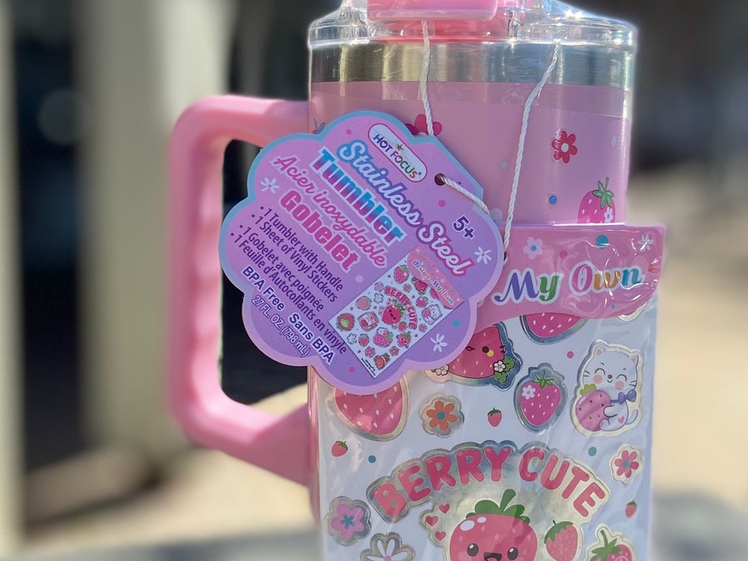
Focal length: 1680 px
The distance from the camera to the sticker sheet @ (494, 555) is 499 millimetres.
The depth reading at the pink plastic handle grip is 553 millimetres.
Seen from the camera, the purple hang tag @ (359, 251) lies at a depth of 474 millimetres.
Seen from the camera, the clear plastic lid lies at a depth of 471 millimetres.
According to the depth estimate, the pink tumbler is 479 millimetres from the camera.
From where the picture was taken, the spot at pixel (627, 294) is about 497 millimetres away.
